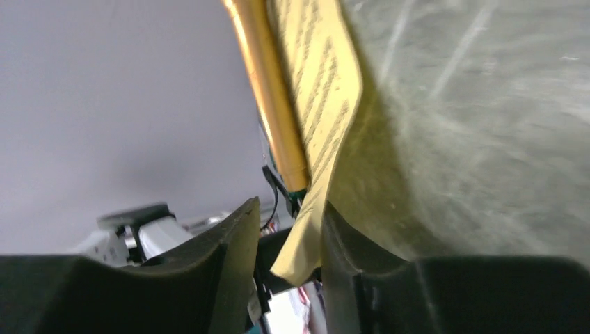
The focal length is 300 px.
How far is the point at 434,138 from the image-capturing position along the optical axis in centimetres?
11.3

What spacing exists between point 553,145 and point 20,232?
76.1cm

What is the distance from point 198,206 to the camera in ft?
2.098

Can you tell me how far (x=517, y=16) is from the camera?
0.238 feet

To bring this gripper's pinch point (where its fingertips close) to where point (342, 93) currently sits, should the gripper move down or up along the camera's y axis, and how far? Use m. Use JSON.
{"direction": "up", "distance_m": 0.058}

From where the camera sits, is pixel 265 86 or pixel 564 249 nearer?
pixel 564 249

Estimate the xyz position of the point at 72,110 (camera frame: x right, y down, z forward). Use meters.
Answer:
(-0.333, -0.081, 0.435)

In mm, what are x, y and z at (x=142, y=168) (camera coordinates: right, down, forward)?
(-281, 5, 536)

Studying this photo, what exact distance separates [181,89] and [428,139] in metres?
0.437

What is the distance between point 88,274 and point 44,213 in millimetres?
671

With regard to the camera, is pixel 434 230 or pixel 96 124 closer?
pixel 434 230

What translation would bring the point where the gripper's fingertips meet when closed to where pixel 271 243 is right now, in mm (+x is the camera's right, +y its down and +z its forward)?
(-24, 60, 159)

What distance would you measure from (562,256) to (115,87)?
510mm

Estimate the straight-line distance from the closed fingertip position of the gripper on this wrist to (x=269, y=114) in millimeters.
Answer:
122

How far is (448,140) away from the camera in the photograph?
0.349 ft

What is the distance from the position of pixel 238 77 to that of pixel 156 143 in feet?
0.594

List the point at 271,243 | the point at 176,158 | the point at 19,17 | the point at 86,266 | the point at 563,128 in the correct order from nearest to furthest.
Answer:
the point at 86,266
the point at 563,128
the point at 271,243
the point at 19,17
the point at 176,158

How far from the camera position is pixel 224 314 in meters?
0.082

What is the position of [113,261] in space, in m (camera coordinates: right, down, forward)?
(-0.287, 0.146, 0.458)

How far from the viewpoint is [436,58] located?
0.333ft

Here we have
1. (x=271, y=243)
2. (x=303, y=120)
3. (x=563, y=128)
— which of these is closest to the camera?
(x=563, y=128)

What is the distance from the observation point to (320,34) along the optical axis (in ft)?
0.584

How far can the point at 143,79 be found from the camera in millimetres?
441

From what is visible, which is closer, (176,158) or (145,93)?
(145,93)

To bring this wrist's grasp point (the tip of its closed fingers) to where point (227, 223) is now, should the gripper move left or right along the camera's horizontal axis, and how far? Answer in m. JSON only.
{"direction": "left", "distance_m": 0.020}

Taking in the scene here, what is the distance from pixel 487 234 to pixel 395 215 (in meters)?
0.060

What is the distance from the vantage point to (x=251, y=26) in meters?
0.244
